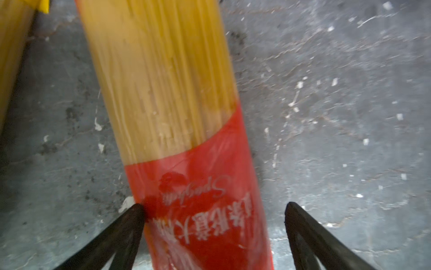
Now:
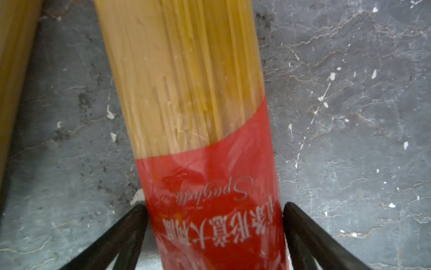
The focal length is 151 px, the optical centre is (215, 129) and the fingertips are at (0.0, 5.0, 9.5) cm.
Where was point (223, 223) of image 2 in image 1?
[205, 218]
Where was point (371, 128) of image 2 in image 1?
[336, 128]
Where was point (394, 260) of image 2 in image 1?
[366, 245]
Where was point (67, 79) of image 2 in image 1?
[54, 94]
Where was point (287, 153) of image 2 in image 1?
[265, 154]
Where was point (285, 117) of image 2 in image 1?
[262, 122]
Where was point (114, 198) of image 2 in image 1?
[102, 207]
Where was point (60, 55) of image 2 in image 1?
[48, 72]
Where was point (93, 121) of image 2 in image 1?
[81, 133]
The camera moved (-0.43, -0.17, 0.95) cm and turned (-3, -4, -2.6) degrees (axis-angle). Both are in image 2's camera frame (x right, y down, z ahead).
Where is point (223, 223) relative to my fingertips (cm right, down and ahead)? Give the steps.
In image 1: (205, 218)
Lens distortion: small
With the camera's turn undone = (205, 218) rotated by (3, 4, 2.6) degrees = (212, 207)
Parallax in y = 207 - 223 = -16 px
Pixels from centre = 207 - 129 = 78 px
Depth = (focal length * move down - pixels from centre * move ahead) / parallax = (151 * (-0.17) - 78 * 0.95) / (-16) = (-25.67 - 74.1) / (-16) = -99.77 / (-16) = 6.2 cm
Right of the camera ~ 0.4 cm
Down from the camera ~ 3.6 cm
From the fingertips = (right, down, depth) - fingertips = (0.4, 3.6, 6.2) - (0.0, 5.0, 9.5) = (0.4, -1.4, -3.3) cm
If I closed now, would that point be between the fingertips? no
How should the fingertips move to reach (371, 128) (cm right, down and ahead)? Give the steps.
In image 1: (336, 128)
Lens distortion: small
With the camera's turn undone = (336, 128) rotated by (3, 4, 2.6) degrees = (355, 126)
Parallax in x = 355 - 371 = -16 px
Pixels from centre = 355 - 215 = 140 px
Depth = (focal length * move right - pixels from centre * move ahead) / parallax = (151 * (-0.43) - 140 * 0.95) / (-16) = (-64.93 - 133) / (-16) = -197.93 / (-16) = 12.4 cm
Right of the camera = (x - centre x) * depth / focal length = (371 - 215) * 12.4 / 151 = 12.8 cm
Down from the camera = (y - centre y) * depth / focal length = (128 - 129) * 12.4 / 151 = -0.1 cm
From the fingertips = (right, down, depth) - fingertips = (12.8, -0.1, 12.4) - (0.0, 5.0, 9.5) = (12.8, -5.1, 2.9) cm
If I closed now, would that point be between the fingertips? no
